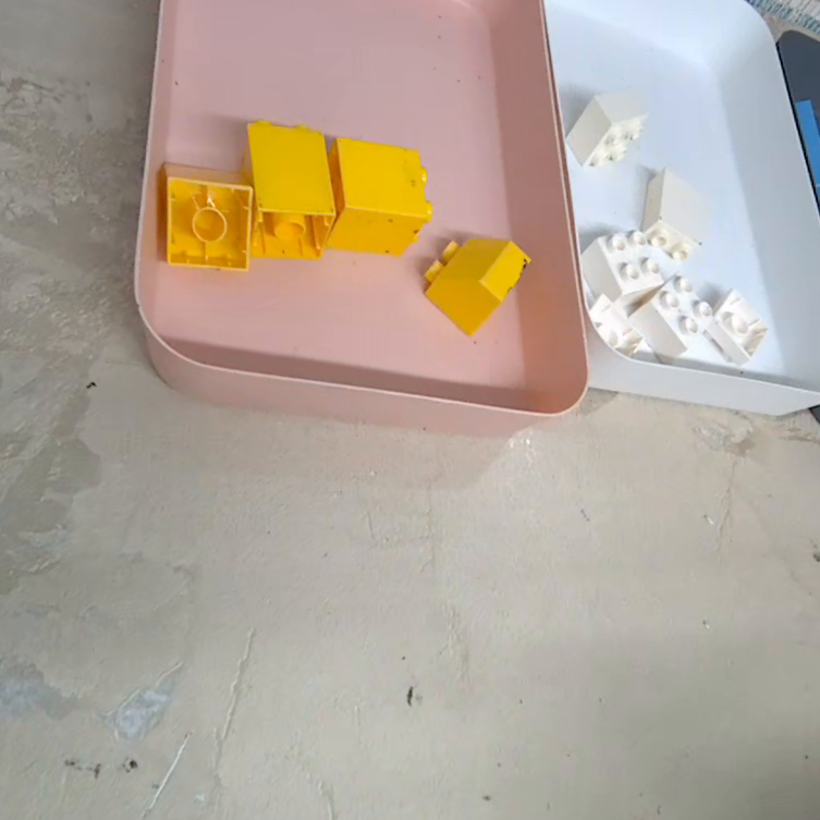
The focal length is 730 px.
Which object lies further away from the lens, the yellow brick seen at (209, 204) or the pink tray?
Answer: Probably the pink tray.
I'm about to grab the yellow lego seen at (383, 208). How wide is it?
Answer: About 1.6 inches, judging by the image.
